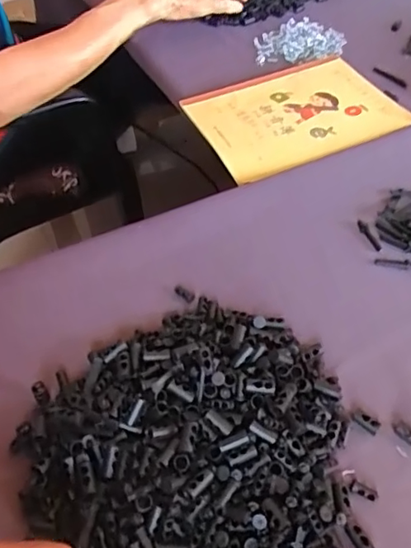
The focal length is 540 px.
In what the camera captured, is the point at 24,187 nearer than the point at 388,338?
No

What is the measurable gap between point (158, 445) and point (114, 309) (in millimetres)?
118

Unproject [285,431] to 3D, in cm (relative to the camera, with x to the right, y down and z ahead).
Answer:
(4.9, 9.6, 33.9)

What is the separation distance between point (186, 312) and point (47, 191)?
44.5 cm

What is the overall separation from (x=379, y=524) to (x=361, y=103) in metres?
0.435

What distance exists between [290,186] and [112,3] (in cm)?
31.9

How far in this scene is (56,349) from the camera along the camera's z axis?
391 mm

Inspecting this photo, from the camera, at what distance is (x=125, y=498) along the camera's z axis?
32.3 centimetres

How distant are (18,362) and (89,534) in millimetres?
128

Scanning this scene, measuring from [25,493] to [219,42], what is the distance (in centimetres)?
60.9

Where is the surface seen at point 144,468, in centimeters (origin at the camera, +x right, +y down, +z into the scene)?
(-3.7, 11.5, 32.8)

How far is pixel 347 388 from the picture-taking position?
0.378 m

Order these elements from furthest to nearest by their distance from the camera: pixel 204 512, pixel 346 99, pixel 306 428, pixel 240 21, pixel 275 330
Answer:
pixel 240 21, pixel 346 99, pixel 275 330, pixel 306 428, pixel 204 512

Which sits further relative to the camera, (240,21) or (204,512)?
(240,21)

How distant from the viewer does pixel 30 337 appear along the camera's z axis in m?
0.395

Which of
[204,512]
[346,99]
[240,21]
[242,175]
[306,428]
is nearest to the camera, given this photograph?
[204,512]

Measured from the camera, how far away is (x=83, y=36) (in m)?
0.598

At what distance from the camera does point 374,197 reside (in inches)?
19.41

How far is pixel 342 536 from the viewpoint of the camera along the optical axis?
1.048 ft

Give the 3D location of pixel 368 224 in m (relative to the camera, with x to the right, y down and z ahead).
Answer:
(0.142, -0.043, 0.473)

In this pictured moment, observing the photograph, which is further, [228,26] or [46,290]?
[228,26]

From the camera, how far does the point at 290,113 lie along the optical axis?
22.79 inches

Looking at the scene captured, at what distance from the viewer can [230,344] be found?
0.368m
